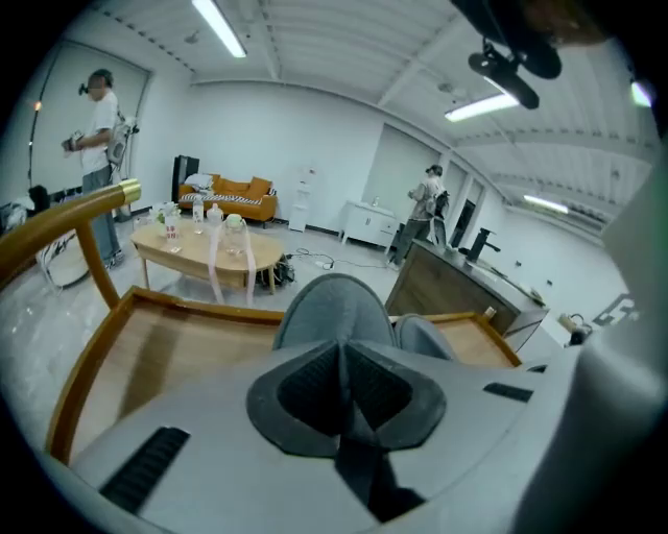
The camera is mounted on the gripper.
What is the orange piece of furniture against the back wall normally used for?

It is normally used for sitting or lounging on.

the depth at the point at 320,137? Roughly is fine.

2.4 meters

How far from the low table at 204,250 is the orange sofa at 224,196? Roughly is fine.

2.3 meters

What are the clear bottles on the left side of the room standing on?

A light wooden table.

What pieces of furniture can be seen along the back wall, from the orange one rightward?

An orange sofa, a narrow white stand and a white cabinet.

